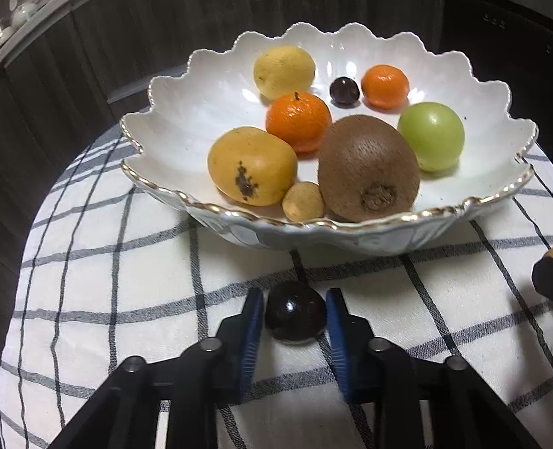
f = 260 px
the spot at pixel (416, 371) vs the spot at pixel (82, 161) closest: The spot at pixel (416, 371)
estimated depth of the spot at pixel (415, 289): 124mm
the spot at pixel (483, 327) camera range: 101mm
